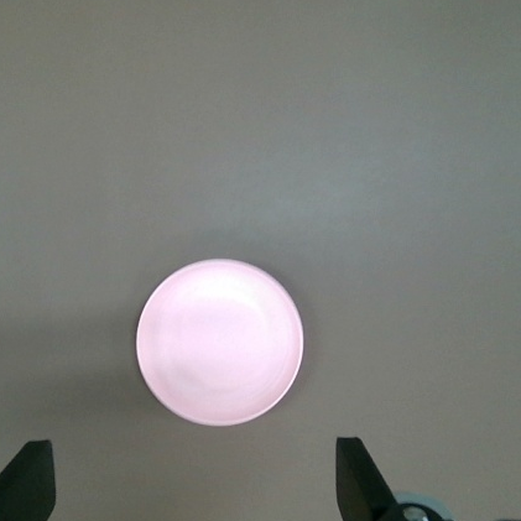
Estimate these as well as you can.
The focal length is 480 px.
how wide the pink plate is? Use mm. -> I'd put it at 197 mm.
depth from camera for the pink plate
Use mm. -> I'd estimate 587 mm.
